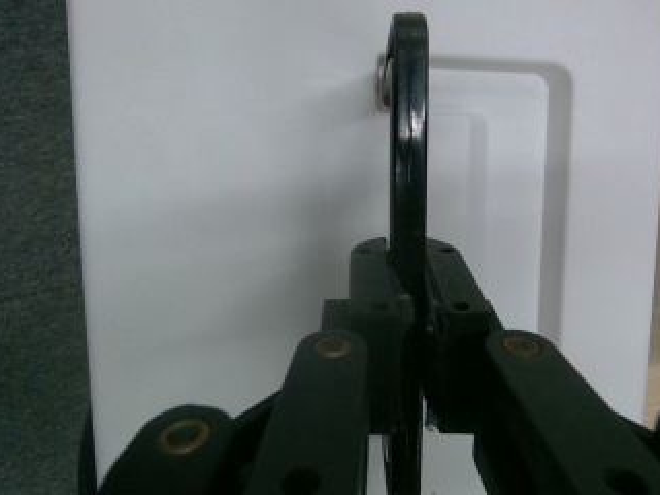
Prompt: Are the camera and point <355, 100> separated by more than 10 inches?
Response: no

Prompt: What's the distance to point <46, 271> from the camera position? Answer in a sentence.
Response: Seen from the camera, point <46, 271> lies at a depth of 33.4 inches.

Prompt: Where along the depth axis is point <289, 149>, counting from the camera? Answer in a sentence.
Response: In camera coordinates, point <289, 149> has a depth of 6.5 inches.

